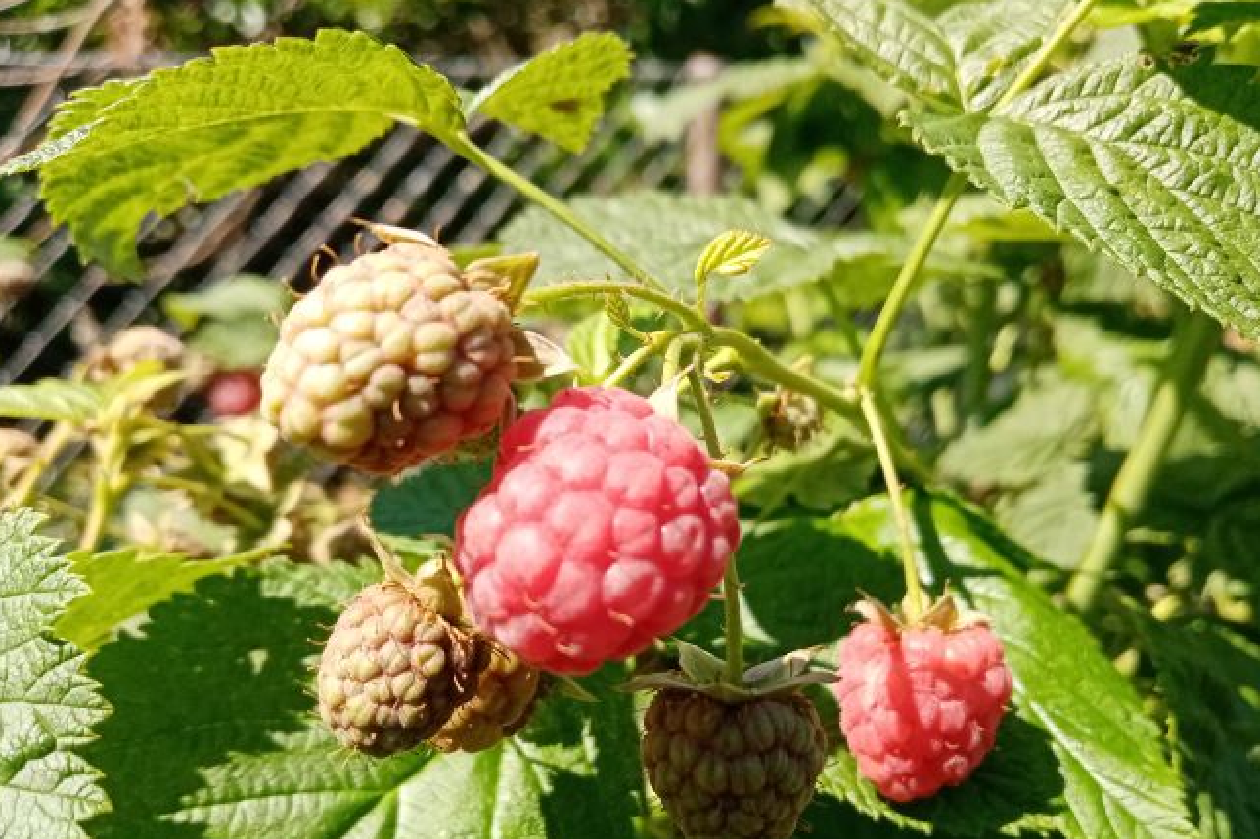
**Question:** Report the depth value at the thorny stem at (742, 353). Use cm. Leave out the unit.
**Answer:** 17.4

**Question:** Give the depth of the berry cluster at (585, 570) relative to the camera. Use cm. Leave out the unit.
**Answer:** 14.1

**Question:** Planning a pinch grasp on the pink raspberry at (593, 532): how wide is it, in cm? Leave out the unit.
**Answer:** 2.0

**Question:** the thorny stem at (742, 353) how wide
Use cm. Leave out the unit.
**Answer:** 0.2

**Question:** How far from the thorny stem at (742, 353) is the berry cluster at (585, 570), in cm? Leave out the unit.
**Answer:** 4.0

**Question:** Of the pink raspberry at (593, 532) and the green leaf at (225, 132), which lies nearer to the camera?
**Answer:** pink raspberry

